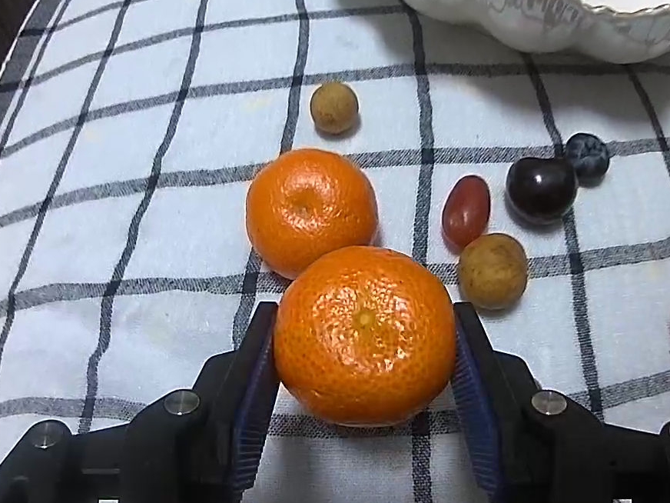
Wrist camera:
estimated width of the small brown fruit seen at (495, 259) (centimetres) ... 2.4
foreground pick, the small brown fruit seen at (495, 259) vs the checked cloth seen at (94, 266) ... small brown fruit
the small brown fruit seen at (495, 259) → the checked cloth seen at (94, 266) length (centimetres) ... 16.3
